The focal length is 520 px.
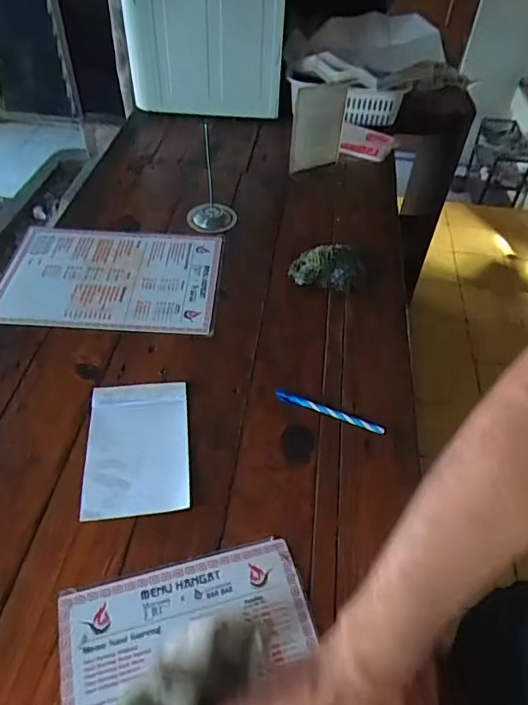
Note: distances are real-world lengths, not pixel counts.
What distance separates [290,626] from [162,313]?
41.9 cm

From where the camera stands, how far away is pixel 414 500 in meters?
0.388

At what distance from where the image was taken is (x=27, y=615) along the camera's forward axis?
0.442 m

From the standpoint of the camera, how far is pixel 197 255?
0.779m

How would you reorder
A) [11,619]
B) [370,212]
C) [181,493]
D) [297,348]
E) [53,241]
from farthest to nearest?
[370,212], [53,241], [297,348], [181,493], [11,619]

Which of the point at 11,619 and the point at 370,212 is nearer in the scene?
the point at 11,619

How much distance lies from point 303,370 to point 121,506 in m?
0.261

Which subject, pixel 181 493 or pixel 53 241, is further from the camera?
pixel 53 241

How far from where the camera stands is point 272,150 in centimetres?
102.8

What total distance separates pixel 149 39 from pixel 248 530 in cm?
97.1

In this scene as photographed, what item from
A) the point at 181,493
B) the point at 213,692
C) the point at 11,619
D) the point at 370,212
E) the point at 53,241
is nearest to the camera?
the point at 213,692

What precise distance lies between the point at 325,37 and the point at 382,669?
39.54 inches

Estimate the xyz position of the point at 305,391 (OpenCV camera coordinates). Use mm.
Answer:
(50, 47, 617)

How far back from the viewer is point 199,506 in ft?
1.681

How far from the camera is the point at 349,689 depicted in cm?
36.2

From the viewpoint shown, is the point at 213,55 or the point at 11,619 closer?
the point at 11,619

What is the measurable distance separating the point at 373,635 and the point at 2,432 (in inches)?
16.95

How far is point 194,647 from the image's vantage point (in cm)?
38.6

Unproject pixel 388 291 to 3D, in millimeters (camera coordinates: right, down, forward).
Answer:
(183, -90, 761)

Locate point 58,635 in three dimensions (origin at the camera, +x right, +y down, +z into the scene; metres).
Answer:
(-0.170, 0.235, 0.429)

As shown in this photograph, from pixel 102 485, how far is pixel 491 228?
2.391 meters

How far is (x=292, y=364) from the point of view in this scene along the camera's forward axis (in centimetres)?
64.0

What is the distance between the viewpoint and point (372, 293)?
745 mm
